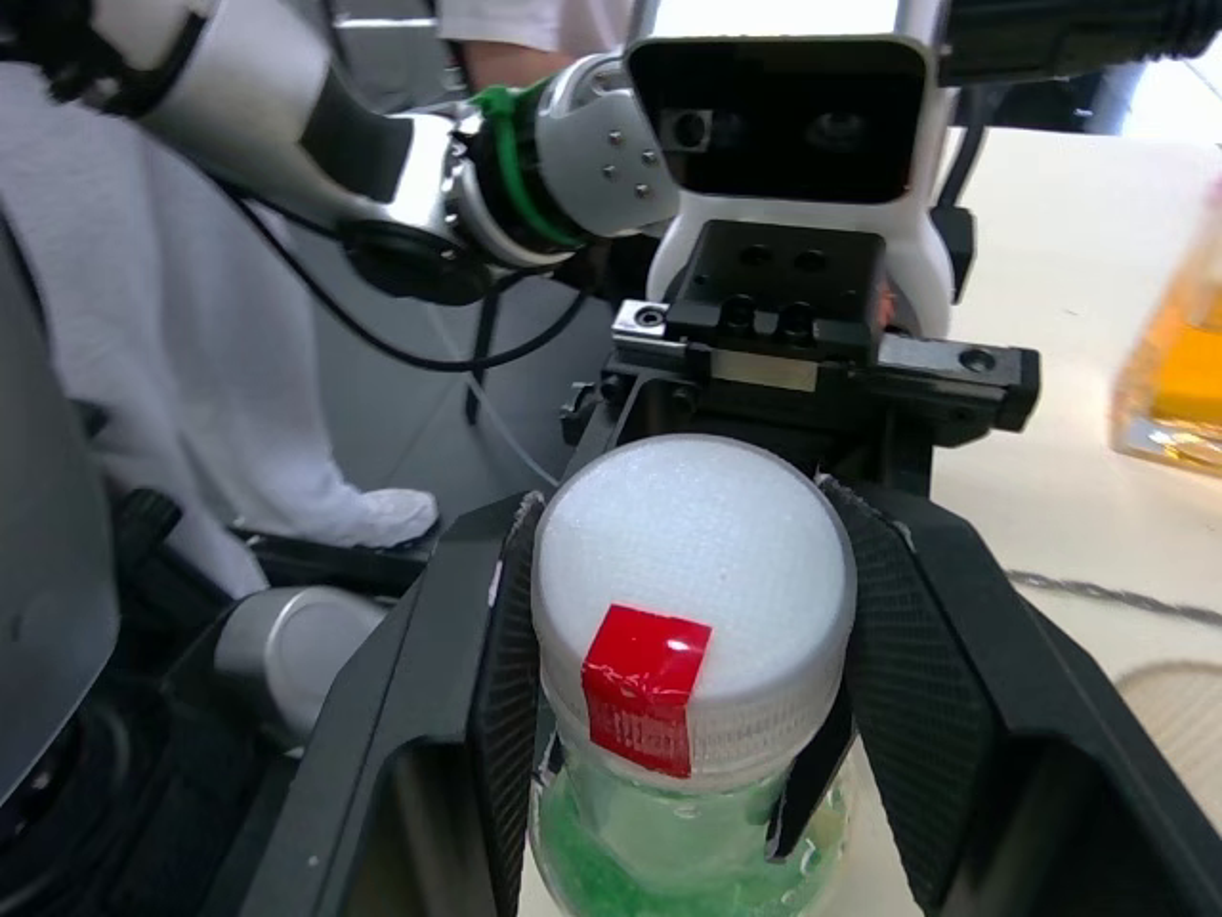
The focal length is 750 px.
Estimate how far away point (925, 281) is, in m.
0.153
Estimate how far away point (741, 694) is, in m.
0.074
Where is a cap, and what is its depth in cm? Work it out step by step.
Location: (697, 574)
Opposite edges: (694, 436), (694, 789)
Size in the image = 789 - 436 = 353 px
Physical size ≈ 4.3 cm
Distance = focal length * physical size / size in the image = 750 * 4.3 / 353 = 9.1 cm
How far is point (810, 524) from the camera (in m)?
0.088
